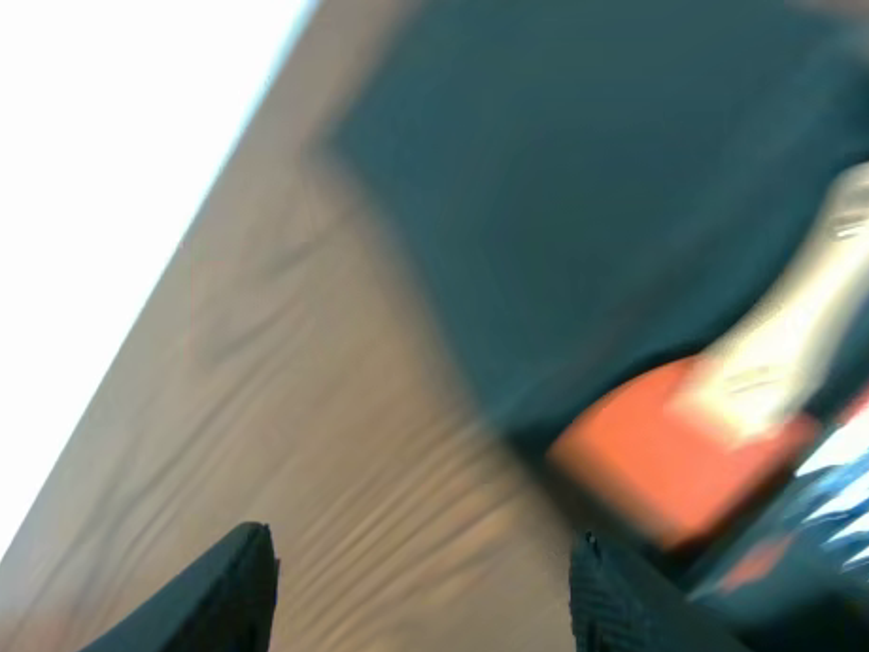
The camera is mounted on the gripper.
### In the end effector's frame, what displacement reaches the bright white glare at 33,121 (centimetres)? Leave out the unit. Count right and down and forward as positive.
[-24.7, -2.8, 33.2]

